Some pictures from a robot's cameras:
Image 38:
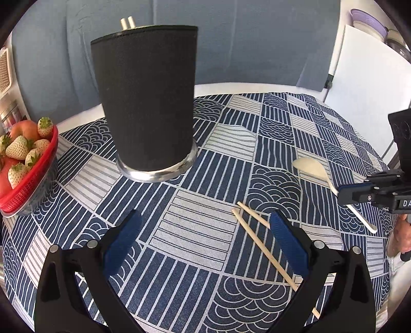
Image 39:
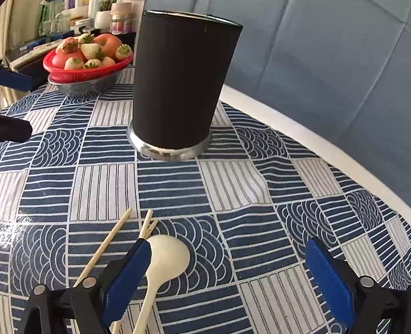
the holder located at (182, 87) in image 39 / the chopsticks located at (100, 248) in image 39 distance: 16.1 centimeters.
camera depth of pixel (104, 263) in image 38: 5.4 centimeters.
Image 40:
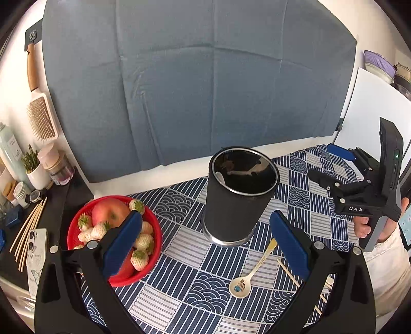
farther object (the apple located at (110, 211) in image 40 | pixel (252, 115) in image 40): Pixel (252, 115) in image 40.
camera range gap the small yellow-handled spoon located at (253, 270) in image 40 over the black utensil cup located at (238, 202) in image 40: 4.0 centimeters.
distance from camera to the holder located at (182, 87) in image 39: 18.2 centimeters.
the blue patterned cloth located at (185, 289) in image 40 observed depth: 21.4 centimeters.
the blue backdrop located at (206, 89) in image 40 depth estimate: 32.8 centimeters.
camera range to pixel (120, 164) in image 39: 21.8 centimeters.
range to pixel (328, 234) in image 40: 28.7 centimeters.
